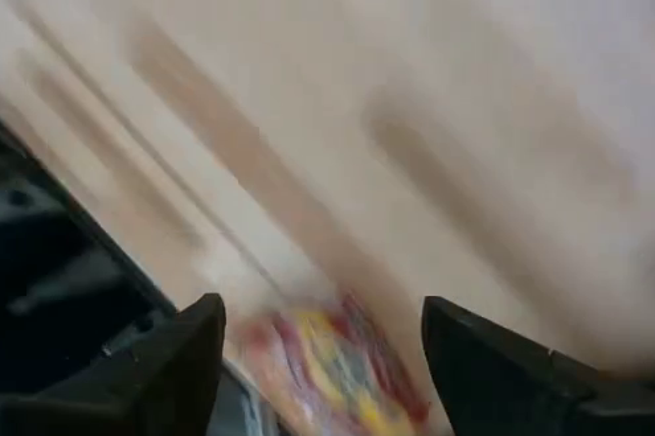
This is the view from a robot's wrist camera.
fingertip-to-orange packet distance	8.2 inches
